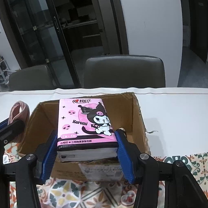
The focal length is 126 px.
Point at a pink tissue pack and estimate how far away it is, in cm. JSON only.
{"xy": [84, 124], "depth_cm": 10.9}
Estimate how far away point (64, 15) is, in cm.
306.5
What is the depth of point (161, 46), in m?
1.00
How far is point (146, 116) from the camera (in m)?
0.37
